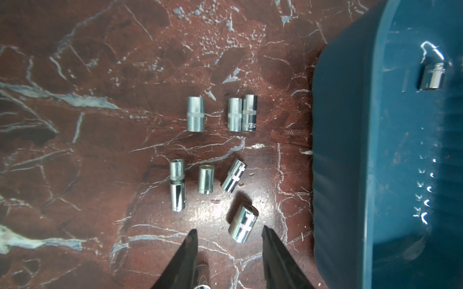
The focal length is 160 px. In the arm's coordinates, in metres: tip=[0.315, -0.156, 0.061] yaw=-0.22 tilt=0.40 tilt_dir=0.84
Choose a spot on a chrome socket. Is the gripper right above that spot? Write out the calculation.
Chrome socket: pixel (238, 167)
Spot straight below the gripper: (220, 199)
Offset right in the picture ≈ 0.013 m
Offset up in the picture ≈ 0.029 m
Picture right, in the arm's axes = (cos(yaw), sin(yaw)) = (cos(-0.22), sin(-0.22)) = (0.976, -0.218)
Picture up, in the arm's axes = (-sin(yaw), cos(yaw)) = (0.218, 0.976)
Move = offset right × picture right + offset up × picture up = 0.013 × (0.976, -0.218) + 0.029 × (0.218, 0.976) = (0.019, 0.025) m
Goal = tip + move = (0.315, -0.156) + (0.019, 0.025) = (0.334, -0.131) m
Length of the move = √(0.019² + 0.025²) = 0.031 m
Lined up (within 0.02 m)? 0.031 ≥ 0.02, so no
